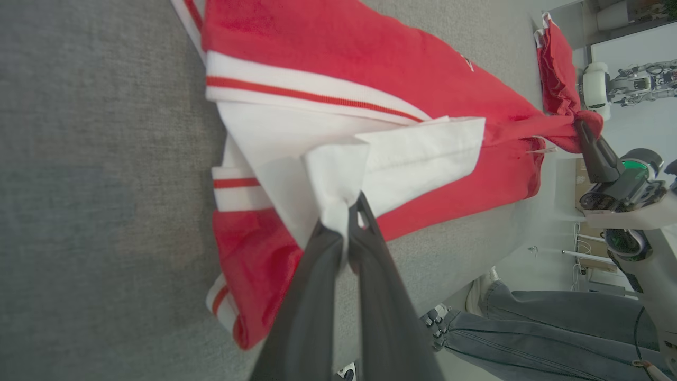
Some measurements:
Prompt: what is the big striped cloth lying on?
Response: a gray fabric-like surface

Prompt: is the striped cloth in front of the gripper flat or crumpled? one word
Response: crumpled

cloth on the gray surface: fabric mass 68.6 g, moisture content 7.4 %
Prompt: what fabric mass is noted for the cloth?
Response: 68.6 g

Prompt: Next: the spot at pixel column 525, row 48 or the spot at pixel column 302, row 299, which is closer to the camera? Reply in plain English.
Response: The spot at pixel column 302, row 299 is closest.

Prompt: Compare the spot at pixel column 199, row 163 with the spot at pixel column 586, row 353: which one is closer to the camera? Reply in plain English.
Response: It looks like the spot at pixel column 199, row 163 is nearer.

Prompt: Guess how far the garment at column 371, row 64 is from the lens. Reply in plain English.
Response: 14.8 centimetres, roughly.

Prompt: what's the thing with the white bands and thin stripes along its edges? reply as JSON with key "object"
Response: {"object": "garment"}

